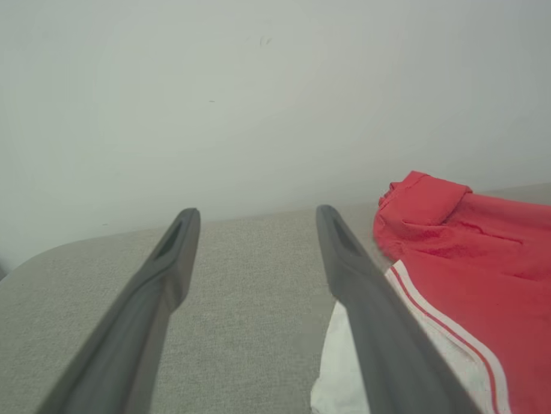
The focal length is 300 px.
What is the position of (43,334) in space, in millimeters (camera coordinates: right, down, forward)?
(-228, 125, 283)

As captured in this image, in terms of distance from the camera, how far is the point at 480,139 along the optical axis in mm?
620

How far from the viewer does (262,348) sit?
9.69 inches

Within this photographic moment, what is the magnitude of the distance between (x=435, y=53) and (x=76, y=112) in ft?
2.197

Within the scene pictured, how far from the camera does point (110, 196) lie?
0.594 metres

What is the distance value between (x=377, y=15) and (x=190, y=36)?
0.325m

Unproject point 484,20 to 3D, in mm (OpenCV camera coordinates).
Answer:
(388, -345, 517)

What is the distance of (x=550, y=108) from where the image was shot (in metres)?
0.605

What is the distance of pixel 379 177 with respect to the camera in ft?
2.079

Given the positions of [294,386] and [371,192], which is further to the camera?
[371,192]

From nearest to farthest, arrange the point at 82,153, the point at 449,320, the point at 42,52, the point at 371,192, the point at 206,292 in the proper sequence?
the point at 449,320
the point at 206,292
the point at 42,52
the point at 82,153
the point at 371,192

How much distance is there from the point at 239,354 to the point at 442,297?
188 mm

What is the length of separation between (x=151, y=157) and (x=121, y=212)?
0.143 meters

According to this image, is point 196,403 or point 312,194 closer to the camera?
point 196,403

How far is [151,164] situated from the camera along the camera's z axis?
57.1 centimetres

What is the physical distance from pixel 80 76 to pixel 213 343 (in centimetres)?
50.2

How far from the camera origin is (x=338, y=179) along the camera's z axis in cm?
62.6

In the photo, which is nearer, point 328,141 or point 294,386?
point 294,386

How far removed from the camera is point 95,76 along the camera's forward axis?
489 mm

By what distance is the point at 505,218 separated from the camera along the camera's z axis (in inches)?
13.18

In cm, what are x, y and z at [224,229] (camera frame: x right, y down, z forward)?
(-7.5, 3.2, 43.0)

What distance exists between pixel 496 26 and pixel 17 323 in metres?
0.859

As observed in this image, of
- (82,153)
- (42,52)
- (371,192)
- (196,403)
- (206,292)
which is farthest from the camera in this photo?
(371,192)
